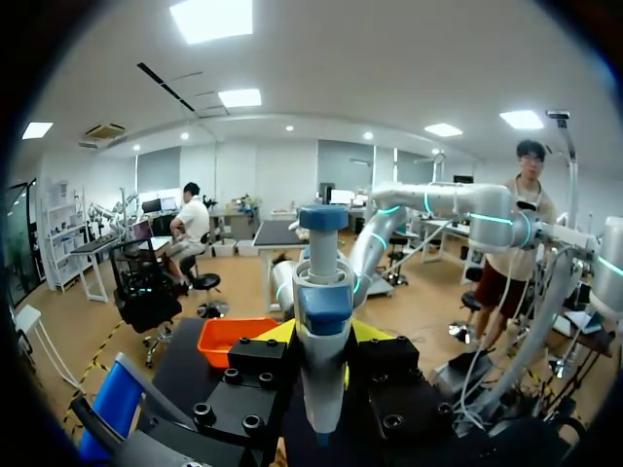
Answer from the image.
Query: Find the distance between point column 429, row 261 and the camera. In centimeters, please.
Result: 363.0 centimeters
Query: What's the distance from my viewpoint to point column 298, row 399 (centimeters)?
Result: 42.2 centimeters
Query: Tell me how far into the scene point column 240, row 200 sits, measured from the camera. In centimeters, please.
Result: 382.6 centimeters
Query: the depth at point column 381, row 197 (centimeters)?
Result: 69.8 centimeters
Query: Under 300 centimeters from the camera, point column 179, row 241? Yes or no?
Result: yes
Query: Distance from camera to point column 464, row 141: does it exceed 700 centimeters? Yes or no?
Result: no
